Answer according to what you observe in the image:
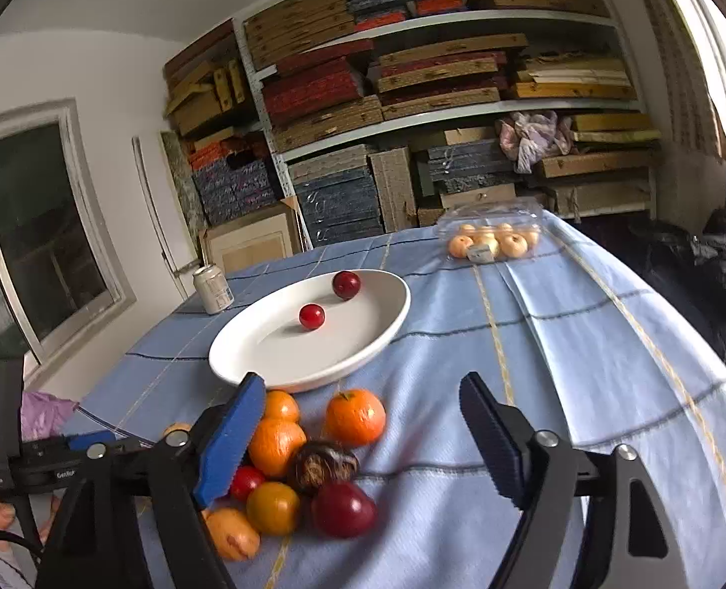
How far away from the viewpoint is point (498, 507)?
0.14 meters

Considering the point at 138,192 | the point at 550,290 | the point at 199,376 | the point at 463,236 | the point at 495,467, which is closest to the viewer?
the point at 495,467

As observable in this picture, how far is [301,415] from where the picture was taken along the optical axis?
261 millimetres

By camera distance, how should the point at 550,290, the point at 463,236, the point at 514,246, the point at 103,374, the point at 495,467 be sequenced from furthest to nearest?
the point at 103,374, the point at 463,236, the point at 514,246, the point at 550,290, the point at 495,467

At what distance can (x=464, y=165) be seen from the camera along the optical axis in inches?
47.90

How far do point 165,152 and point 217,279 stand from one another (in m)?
1.40

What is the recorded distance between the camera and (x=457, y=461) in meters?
0.18

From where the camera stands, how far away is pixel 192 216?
156.6cm

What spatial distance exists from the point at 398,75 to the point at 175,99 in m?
1.27

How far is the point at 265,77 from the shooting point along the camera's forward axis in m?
1.16

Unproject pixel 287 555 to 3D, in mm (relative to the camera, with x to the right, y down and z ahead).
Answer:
(-48, 168, 139)

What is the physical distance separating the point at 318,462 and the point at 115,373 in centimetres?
48.2

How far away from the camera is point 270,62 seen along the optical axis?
1112mm

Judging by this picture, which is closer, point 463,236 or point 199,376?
point 199,376

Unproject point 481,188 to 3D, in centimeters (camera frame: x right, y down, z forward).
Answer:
(52.3, -46.8, 122.8)

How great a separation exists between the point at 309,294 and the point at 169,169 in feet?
5.07

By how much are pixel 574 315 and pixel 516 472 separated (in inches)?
10.95

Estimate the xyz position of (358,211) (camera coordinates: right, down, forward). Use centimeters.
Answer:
(-2.2, -39.9, 143.3)

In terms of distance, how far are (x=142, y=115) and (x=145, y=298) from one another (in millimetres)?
1064

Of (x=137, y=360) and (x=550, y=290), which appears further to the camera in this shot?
(x=137, y=360)

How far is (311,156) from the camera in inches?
54.30

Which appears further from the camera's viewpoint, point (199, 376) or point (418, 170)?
point (418, 170)

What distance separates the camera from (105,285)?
111.0 cm
